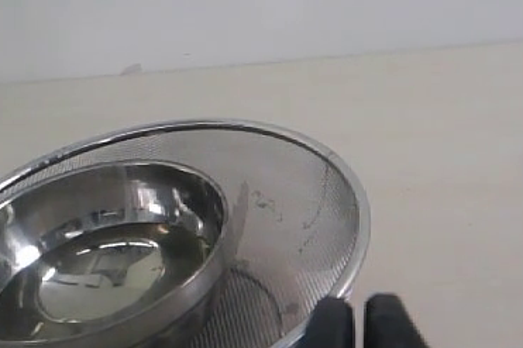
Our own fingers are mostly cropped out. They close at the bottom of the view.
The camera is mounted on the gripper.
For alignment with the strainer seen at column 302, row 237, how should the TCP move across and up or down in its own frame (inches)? 1.2 inches to the left / 4.5 inches down
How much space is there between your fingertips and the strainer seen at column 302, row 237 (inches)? 11.3 inches
